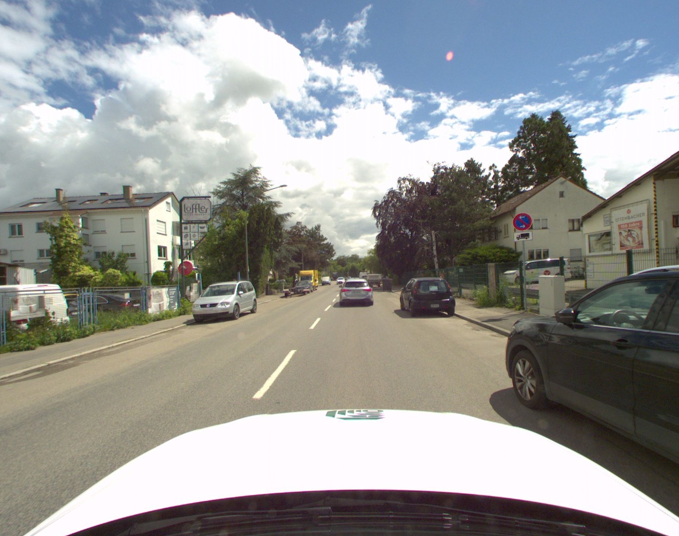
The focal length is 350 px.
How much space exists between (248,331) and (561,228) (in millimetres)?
31686

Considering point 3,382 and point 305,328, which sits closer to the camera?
point 3,382

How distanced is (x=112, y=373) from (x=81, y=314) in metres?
6.96

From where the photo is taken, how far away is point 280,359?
21.9 ft

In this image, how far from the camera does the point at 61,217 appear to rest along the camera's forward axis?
118ft

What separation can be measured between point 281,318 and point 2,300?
799 centimetres

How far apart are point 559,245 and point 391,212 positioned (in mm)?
19108

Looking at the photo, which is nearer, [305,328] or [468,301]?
[305,328]

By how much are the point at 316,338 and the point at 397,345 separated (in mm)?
2147

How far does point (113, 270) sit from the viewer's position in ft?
106

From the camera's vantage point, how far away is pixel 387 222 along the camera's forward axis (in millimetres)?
41960

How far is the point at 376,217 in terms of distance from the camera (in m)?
43.3

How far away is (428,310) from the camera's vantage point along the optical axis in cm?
1356

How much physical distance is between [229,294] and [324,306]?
17.7 feet

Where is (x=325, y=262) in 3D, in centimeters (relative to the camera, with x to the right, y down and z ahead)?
(-279, -105, 7229)

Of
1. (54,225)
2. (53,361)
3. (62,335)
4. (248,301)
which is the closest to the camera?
(53,361)

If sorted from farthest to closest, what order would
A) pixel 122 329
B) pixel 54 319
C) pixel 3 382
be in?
pixel 122 329
pixel 54 319
pixel 3 382

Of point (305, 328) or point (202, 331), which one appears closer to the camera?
point (305, 328)

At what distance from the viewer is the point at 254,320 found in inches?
550

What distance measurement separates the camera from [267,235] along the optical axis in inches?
1256

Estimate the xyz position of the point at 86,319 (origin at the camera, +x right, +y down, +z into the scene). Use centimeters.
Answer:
(-839, 170, 1193)

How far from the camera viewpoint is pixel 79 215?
36199mm

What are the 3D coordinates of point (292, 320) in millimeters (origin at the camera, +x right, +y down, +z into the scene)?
(-1695, 1893, 12845)
